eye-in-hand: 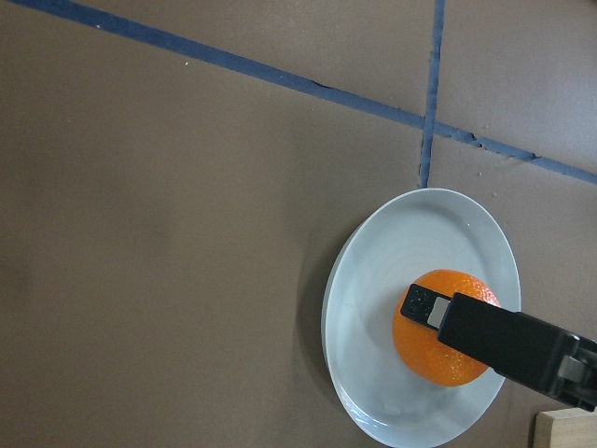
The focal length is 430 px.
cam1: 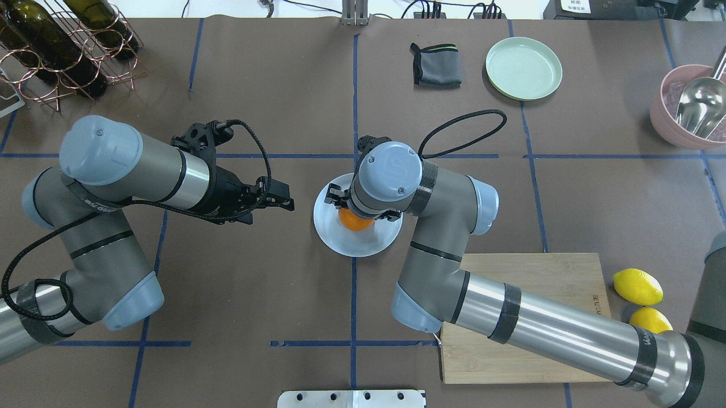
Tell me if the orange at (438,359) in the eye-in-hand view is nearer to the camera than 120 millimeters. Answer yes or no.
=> no
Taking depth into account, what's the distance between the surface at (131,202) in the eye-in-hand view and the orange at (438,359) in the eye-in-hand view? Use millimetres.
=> Approximately 212 millimeters.
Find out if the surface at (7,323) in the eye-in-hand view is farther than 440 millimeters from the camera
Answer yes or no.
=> no
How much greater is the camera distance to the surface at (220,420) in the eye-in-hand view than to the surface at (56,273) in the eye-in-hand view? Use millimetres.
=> Approximately 41 millimeters.
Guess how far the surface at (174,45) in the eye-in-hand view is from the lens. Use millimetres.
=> Roughly 250 millimeters from the viewpoint.
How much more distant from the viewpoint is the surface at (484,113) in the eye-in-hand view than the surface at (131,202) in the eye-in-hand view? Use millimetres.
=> Estimated 128 millimeters.
